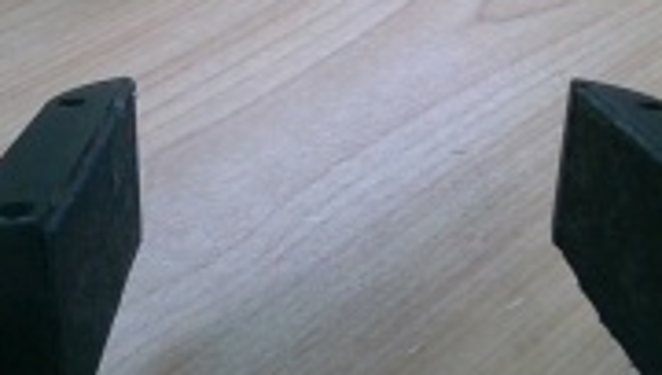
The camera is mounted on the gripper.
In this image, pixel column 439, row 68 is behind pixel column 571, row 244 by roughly 51 mm.
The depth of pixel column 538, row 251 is 136 mm.
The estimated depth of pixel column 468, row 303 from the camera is 129 mm.
